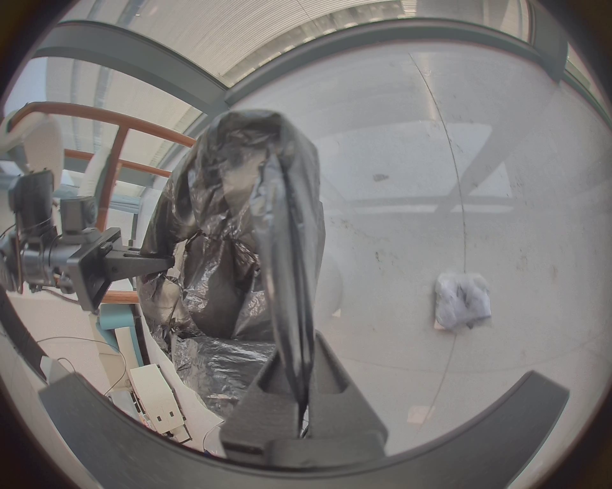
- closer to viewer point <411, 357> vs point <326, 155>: Point <411, 357>
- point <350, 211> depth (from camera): 13.6 in
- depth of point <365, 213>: 13.0 in
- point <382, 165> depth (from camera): 12.1 in
